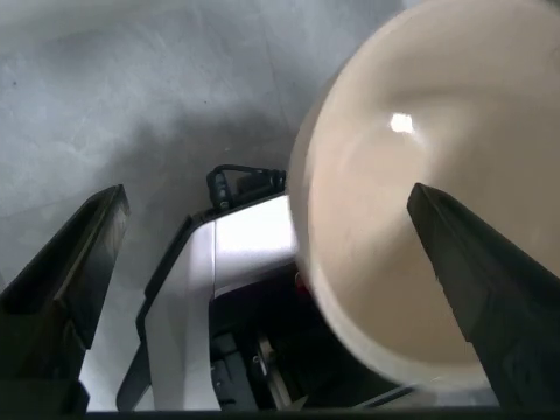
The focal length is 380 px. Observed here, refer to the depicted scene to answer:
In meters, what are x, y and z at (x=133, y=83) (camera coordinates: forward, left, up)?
(0.627, 0.252, 0.218)

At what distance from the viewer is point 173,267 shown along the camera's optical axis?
468 millimetres

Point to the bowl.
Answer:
[454, 175]

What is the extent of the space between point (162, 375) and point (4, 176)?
432 mm

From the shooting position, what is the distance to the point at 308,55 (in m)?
0.70

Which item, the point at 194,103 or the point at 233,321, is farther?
the point at 194,103

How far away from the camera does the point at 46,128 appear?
602 millimetres

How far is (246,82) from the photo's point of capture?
2.223 ft

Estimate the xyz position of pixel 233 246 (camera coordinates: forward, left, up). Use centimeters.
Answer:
(47.6, 6.0, -4.6)

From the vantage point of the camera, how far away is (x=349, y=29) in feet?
2.32

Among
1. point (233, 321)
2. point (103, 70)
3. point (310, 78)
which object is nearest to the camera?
point (233, 321)

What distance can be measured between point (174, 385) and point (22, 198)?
416 millimetres

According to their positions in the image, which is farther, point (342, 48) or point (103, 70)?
point (342, 48)

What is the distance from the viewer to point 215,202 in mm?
492

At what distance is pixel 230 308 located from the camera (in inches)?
19.78

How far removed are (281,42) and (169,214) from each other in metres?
0.37

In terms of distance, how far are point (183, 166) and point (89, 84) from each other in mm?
208

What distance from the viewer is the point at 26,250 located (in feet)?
2.07
